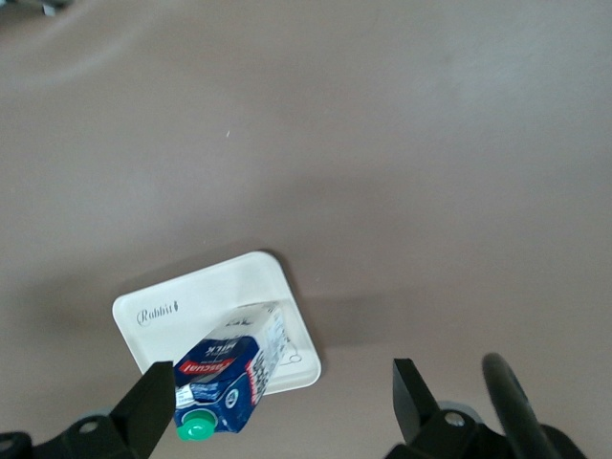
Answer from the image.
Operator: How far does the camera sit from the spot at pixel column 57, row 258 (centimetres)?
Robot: around 60.3 centimetres
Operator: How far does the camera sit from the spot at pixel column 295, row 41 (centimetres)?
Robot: around 44.0 centimetres
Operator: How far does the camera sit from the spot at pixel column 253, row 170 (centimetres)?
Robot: around 49.2 centimetres
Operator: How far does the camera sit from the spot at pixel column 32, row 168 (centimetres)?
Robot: around 56.8 centimetres
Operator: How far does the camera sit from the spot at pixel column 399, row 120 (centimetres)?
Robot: around 43.8 centimetres
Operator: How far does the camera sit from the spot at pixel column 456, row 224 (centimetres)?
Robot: around 45.4 centimetres
